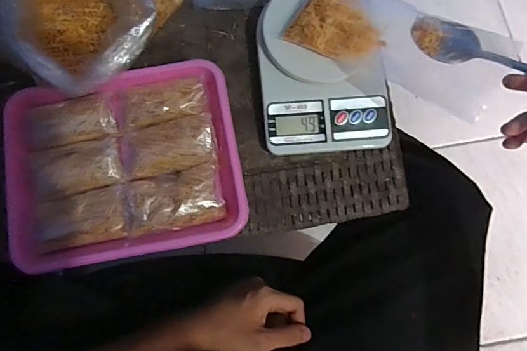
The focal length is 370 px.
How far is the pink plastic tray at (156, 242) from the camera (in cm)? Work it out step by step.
Endpoints: (4, 185), (236, 143)
True size ≈ 23.6 cm
Size in the image = √((236 - 4)² + (185 - 143)²) = 236 px
Distance = focal length × true size / size in the image = 370 × 23.6 / 236 = 37.0 cm
